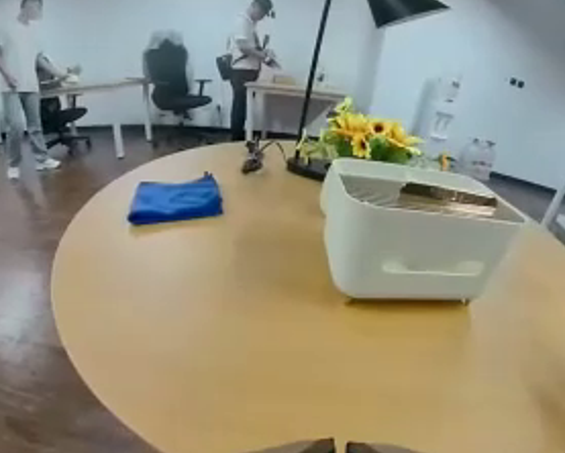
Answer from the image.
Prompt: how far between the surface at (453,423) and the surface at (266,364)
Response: ~184 mm

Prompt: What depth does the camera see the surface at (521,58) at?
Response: ~2898 mm

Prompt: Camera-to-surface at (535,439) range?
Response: ~176 mm

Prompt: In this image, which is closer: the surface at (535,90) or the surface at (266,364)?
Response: The surface at (266,364)

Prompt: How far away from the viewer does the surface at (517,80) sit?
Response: ~3024 mm

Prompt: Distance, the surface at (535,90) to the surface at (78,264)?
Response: ~4598 mm

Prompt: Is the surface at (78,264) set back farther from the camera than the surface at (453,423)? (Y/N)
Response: Y

